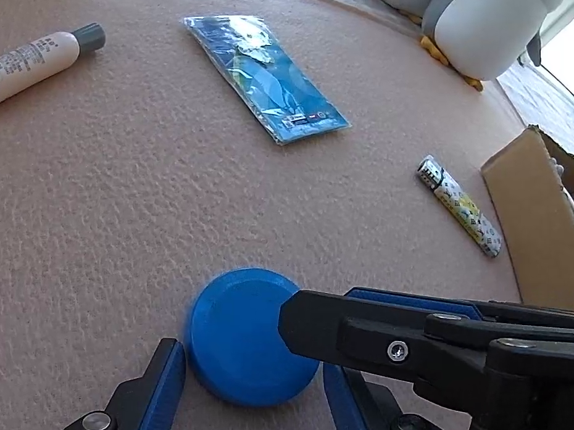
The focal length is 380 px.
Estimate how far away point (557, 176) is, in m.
0.200
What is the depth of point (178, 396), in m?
0.111
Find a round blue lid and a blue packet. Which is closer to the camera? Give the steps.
Round blue lid: pixel (239, 356), depth ~ 12.0 cm
Blue packet: pixel (243, 49), depth ~ 20.2 cm
Depths: 12.0 < 20.2
Closer to the camera: round blue lid
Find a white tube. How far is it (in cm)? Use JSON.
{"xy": [23, 66], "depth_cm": 13.0}
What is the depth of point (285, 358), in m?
0.124
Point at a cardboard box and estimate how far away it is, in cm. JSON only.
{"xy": [555, 275], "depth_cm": 19.8}
